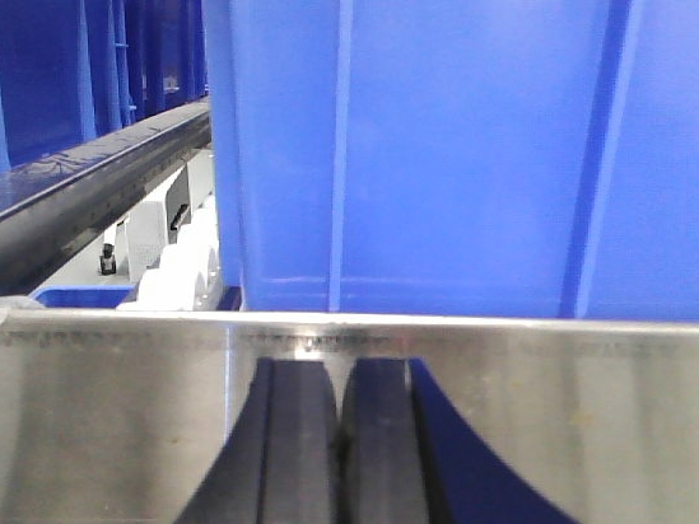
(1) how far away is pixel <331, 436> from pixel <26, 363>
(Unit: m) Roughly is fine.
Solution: 0.13 metres
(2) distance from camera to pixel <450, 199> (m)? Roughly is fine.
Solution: 0.20 metres
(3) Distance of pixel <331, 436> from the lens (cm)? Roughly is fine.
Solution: 9 centimetres
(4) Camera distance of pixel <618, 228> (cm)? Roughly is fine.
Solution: 21 centimetres
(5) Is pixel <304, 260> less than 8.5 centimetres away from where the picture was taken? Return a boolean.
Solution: false
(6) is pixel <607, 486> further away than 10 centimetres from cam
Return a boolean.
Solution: true
